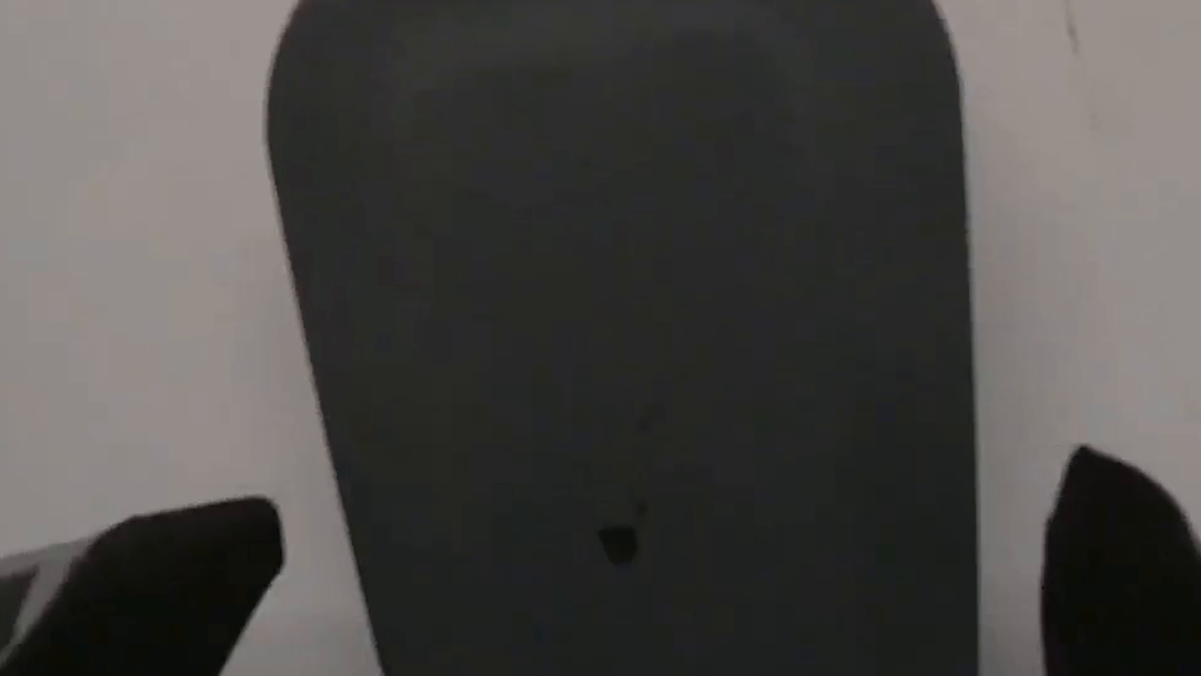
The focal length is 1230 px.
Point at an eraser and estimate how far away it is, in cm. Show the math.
Position in the image: (625, 437)
Endpoints: (331, 467), (974, 409)
Size in pixels = sqrt((974 - 331)^2 + (467 - 409)^2) = 646 px
Real size: about 5.9 cm
Depth = focal length * real size / size in pixels = 1230 * 5.9 / 646 = 11.2 cm
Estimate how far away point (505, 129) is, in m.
0.10
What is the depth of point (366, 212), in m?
0.10
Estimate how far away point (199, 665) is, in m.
0.10
